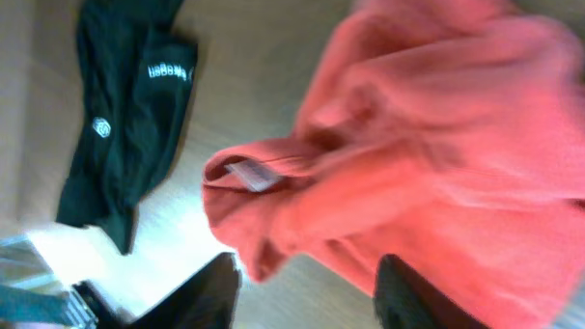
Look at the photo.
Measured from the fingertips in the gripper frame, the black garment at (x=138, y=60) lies 21.7cm left, 1.5cm up and 33.9cm forward.
